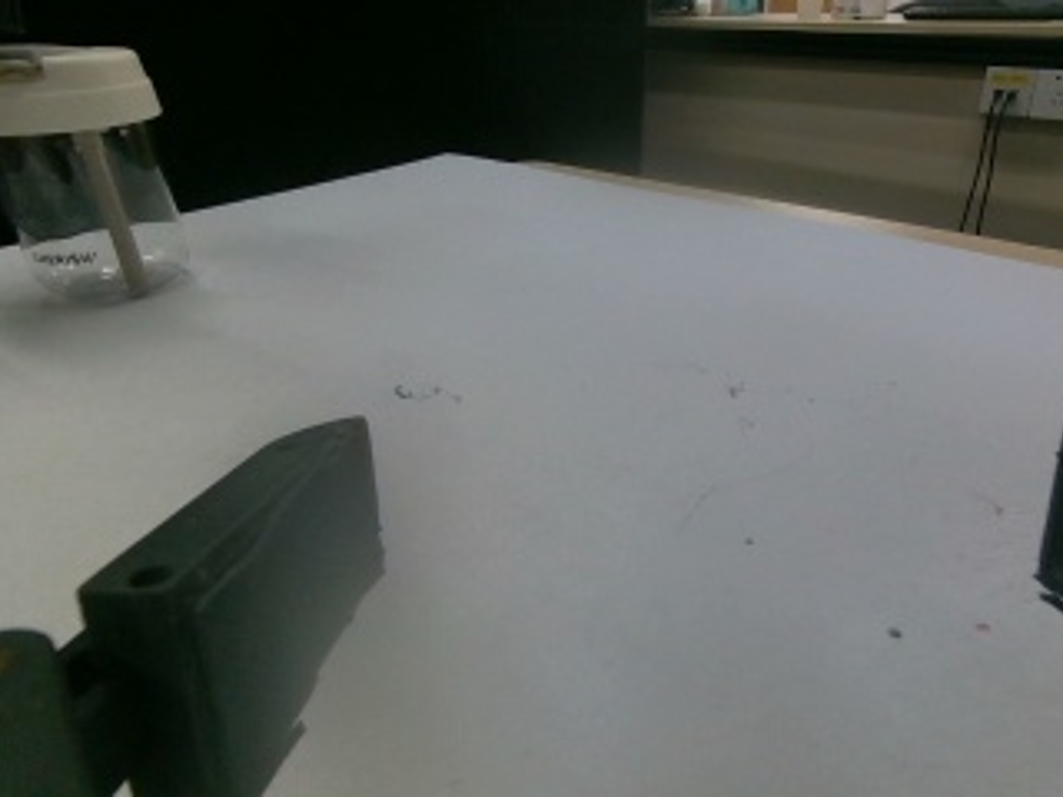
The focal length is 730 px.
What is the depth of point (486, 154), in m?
1.12
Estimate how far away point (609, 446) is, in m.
0.25
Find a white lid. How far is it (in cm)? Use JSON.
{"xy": [21, 91], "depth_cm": 31.4}
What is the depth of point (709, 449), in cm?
24.9
